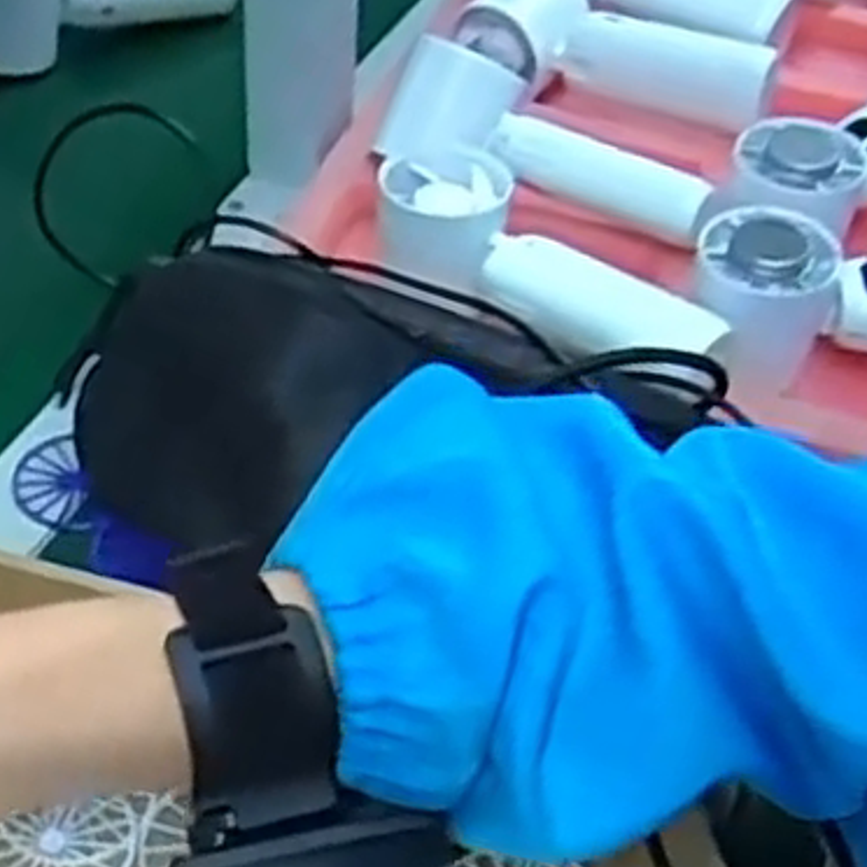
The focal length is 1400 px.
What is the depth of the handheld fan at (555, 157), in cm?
59.4
